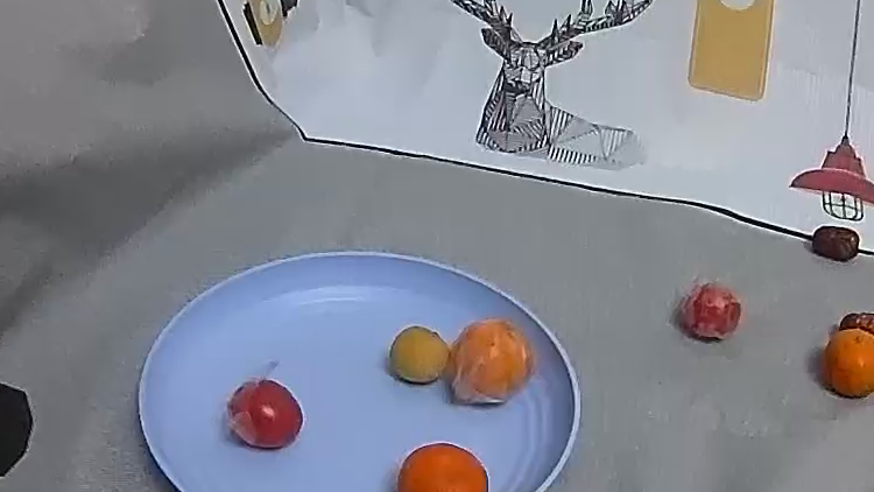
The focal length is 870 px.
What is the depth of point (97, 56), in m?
0.447
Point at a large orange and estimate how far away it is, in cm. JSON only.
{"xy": [442, 489], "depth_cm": 34.2}
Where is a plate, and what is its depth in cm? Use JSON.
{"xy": [312, 325], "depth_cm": 44.7}
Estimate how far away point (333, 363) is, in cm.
42.8
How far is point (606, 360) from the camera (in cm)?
44.3
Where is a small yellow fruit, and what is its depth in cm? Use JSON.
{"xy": [416, 357], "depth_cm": 41.4}
